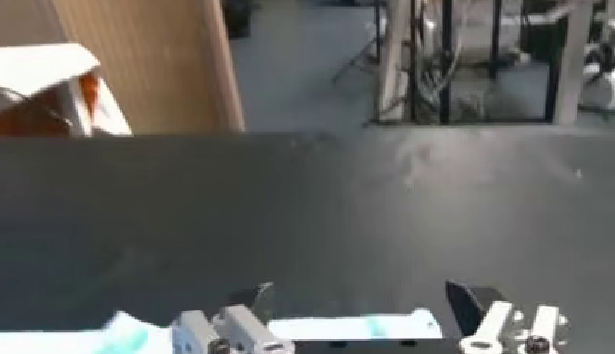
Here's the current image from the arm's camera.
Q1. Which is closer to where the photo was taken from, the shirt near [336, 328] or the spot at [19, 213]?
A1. the shirt near [336, 328]

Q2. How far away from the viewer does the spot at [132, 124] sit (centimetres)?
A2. 196.4cm

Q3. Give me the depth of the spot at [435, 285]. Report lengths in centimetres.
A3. 31.2cm

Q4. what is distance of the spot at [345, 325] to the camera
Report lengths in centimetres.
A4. 29.2cm

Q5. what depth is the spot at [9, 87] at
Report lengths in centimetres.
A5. 95.8cm

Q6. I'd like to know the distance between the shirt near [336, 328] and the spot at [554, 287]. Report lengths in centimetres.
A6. 14.1cm

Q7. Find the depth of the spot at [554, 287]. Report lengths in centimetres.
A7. 29.7cm

